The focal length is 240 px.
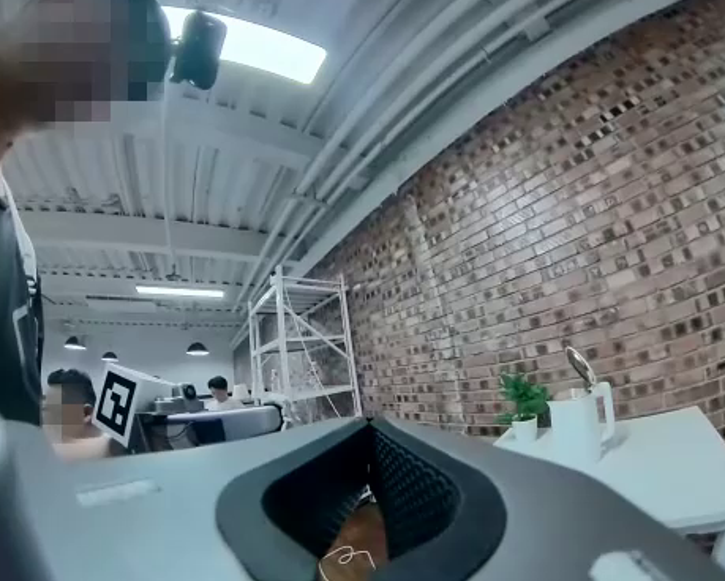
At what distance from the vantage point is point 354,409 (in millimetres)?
1916

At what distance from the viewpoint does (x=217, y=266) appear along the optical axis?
3.61 m

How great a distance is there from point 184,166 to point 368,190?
171.8 cm

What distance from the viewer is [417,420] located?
1.35 metres

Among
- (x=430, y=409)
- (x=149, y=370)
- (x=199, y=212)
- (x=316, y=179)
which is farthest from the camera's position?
(x=149, y=370)

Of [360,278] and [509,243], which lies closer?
[509,243]

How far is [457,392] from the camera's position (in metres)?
1.16

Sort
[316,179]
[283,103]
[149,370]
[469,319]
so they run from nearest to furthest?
1. [469,319]
2. [283,103]
3. [316,179]
4. [149,370]

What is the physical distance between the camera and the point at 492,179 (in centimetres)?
109.2

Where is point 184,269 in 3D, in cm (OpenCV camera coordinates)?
(-298.0, -38.4, 347.7)

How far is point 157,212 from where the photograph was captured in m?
2.20

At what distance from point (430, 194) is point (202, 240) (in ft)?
8.44

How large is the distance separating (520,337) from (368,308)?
1.13 m

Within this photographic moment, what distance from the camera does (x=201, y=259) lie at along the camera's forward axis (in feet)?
10.89

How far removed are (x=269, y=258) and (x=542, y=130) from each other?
3.05 m

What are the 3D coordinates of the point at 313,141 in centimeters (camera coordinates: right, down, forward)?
(-38.9, -118.1, 171.4)

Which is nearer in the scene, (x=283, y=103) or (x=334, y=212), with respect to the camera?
(x=283, y=103)

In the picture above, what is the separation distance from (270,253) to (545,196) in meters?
2.95

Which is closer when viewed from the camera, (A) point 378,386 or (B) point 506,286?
(B) point 506,286

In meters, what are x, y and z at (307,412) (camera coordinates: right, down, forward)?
(-0.683, 1.489, 2.668)

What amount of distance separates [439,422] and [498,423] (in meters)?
0.36

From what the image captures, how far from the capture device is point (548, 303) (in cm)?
84.8

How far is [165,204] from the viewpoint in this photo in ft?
5.41
